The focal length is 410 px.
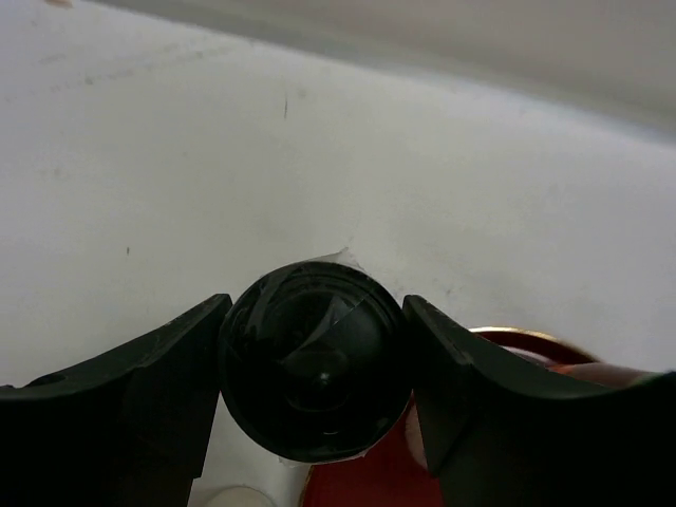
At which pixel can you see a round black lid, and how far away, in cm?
(315,359), 12.1 cm

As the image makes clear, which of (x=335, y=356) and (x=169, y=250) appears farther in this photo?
(x=169, y=250)

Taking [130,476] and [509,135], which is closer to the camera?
[130,476]

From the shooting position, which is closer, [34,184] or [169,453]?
[169,453]

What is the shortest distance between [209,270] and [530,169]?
29.1 centimetres

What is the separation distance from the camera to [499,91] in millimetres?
385

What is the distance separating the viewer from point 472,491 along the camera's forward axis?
8.1cm

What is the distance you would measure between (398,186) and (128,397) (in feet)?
0.997

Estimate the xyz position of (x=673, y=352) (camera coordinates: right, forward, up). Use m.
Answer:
(0.284, 0.337, -0.077)

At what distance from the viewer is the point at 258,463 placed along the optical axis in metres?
0.287

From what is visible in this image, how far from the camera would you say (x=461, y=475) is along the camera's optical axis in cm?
8.6

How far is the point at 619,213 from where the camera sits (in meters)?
0.364

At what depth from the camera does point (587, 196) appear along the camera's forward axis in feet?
1.200

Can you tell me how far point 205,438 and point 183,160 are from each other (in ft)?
0.886

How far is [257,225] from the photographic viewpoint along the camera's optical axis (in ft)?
1.082

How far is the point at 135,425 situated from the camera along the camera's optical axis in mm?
78

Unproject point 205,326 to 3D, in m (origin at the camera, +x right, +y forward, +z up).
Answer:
(-0.036, 0.119, -0.020)

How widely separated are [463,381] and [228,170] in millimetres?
296
